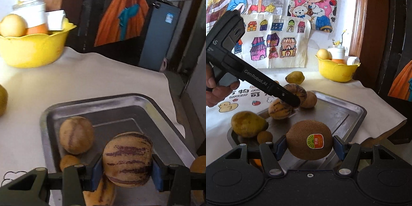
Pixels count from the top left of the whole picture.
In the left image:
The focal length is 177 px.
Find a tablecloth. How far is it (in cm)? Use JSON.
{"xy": [101, 74], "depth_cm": 41.7}
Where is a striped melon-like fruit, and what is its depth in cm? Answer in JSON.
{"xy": [128, 159], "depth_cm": 12.9}
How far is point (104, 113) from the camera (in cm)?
30.2
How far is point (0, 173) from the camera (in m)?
0.172
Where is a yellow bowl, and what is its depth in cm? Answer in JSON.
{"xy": [32, 46], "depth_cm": 30.6}
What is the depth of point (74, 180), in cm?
8.3
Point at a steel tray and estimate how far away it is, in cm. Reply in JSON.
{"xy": [148, 105], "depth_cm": 32.3}
